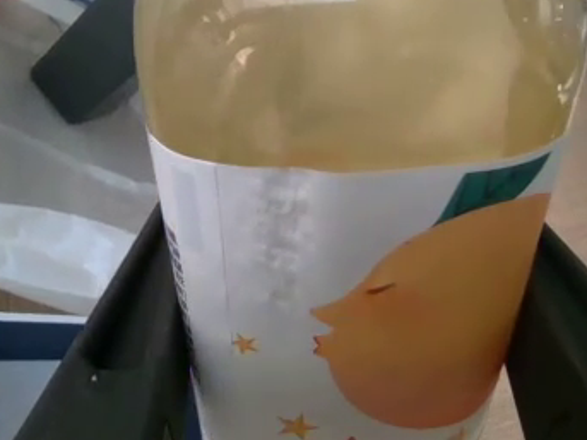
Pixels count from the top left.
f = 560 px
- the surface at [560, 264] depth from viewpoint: 9.2 cm
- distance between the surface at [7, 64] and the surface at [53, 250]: 14.1 cm
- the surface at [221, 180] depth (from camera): 6.6 cm
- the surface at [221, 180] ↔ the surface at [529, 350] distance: 5.9 cm
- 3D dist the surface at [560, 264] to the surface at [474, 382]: 2.4 cm
